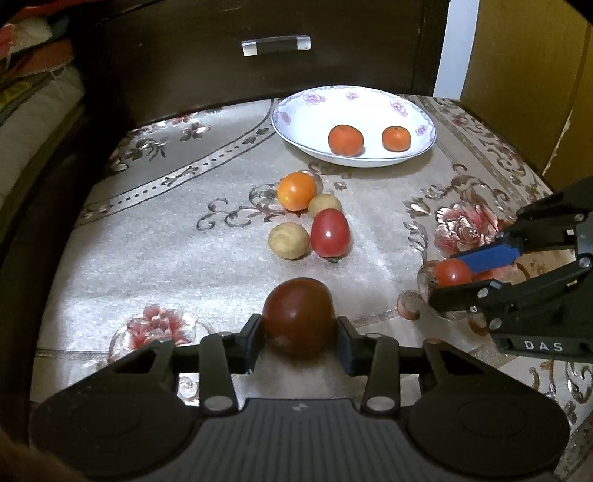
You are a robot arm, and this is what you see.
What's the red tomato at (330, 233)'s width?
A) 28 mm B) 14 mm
A)

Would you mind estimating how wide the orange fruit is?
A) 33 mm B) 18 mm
A)

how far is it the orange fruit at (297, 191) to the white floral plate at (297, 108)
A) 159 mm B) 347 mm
A)

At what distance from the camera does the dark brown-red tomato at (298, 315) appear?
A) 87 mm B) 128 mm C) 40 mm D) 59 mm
B)

